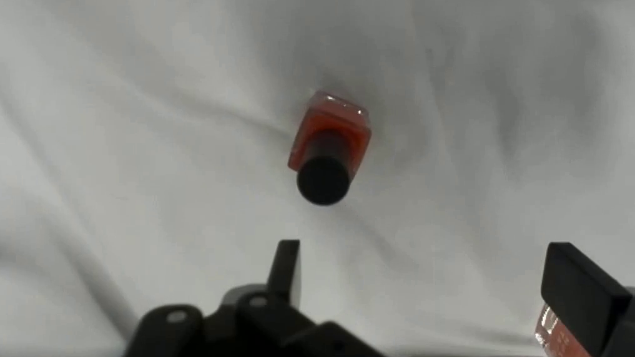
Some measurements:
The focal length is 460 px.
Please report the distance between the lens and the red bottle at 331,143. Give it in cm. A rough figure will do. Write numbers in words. sixteen centimetres
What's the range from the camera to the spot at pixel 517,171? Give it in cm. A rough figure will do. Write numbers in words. twenty-two centimetres
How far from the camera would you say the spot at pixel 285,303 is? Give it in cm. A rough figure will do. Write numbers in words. twelve centimetres
